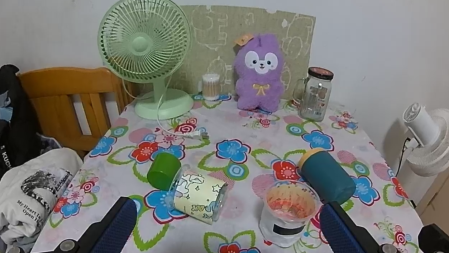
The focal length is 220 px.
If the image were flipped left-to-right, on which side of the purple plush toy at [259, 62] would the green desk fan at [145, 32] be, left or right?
right
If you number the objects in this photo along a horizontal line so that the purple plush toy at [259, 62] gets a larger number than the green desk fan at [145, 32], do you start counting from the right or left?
left
